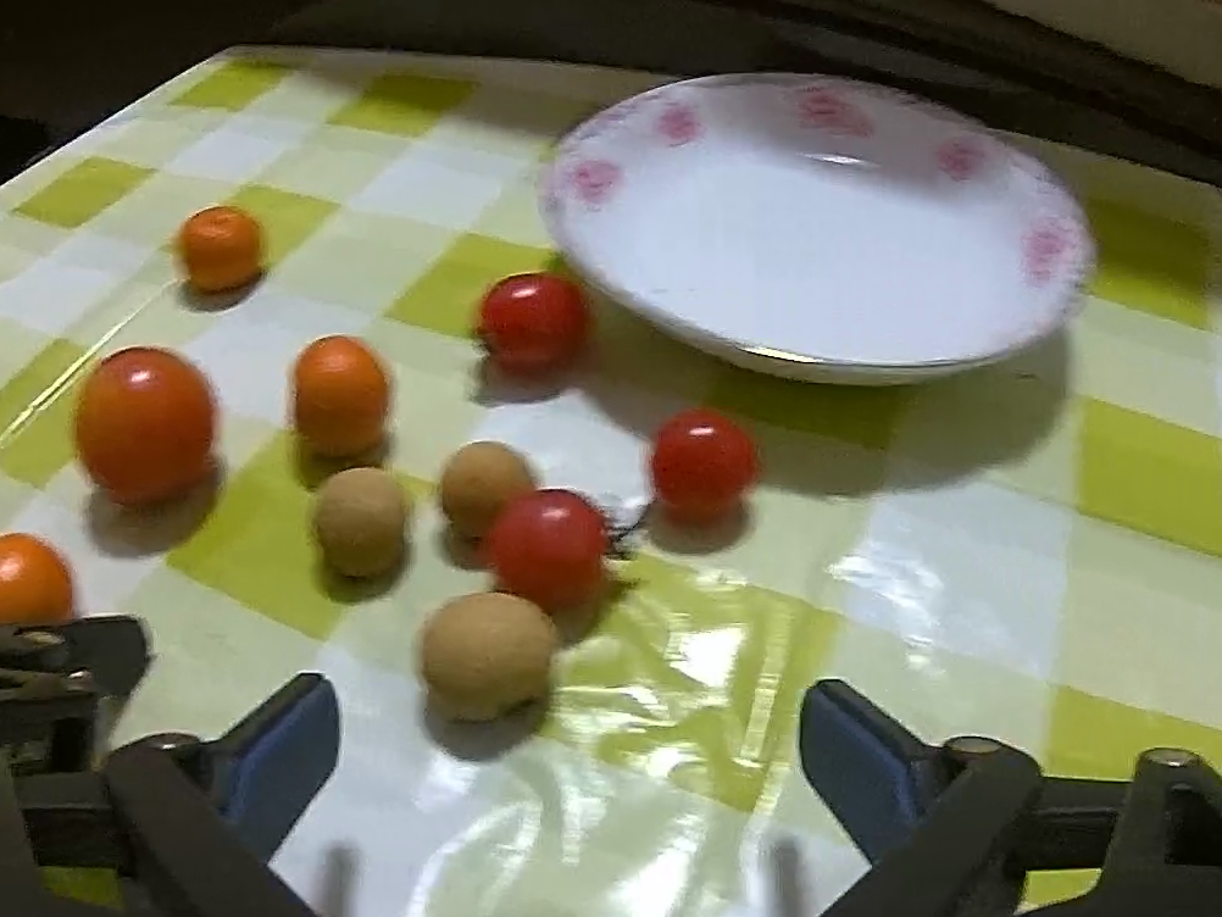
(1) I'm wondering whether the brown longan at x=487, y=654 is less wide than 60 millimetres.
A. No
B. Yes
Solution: B
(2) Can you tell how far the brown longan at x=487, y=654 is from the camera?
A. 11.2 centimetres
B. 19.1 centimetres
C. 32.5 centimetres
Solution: B
